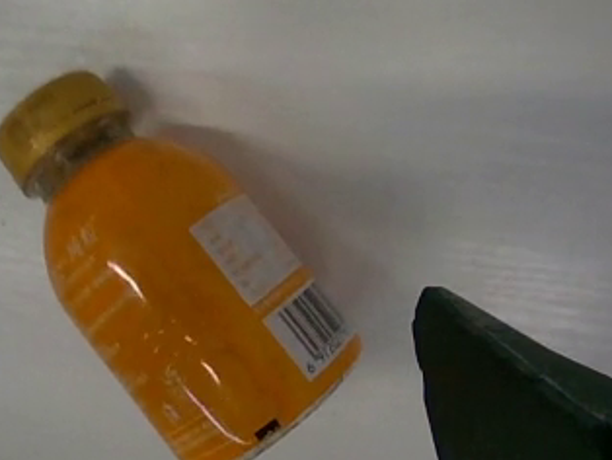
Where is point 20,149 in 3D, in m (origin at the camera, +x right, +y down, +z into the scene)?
(-0.081, -0.023, 0.210)

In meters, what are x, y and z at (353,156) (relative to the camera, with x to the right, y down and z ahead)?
(0.014, -0.023, 0.244)

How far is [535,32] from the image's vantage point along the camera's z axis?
0.748ft

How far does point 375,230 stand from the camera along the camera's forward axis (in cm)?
25.2

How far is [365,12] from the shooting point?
228mm

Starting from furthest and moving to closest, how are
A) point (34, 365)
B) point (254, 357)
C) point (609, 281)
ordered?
point (34, 365) → point (609, 281) → point (254, 357)

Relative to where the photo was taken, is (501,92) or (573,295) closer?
(501,92)

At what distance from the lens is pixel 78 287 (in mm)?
205

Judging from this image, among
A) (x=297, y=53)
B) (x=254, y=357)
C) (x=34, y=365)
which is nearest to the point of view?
(x=254, y=357)

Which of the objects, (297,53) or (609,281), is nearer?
(297,53)

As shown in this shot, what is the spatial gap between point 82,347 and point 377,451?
11.3cm

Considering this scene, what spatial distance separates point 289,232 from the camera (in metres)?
0.254

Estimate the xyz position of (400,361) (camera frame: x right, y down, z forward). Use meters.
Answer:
(0.032, 0.045, 0.268)

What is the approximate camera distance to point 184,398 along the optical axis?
0.653 ft

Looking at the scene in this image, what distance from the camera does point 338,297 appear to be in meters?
0.261

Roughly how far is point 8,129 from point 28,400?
0.121m

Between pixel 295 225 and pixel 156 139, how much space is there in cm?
5.7

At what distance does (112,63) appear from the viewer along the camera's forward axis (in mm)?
237

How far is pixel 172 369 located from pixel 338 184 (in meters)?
0.083

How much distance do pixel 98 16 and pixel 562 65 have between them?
141 mm

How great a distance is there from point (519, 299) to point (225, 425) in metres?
0.112

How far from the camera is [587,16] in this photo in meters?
0.226

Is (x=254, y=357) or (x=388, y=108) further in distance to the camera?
(x=388, y=108)
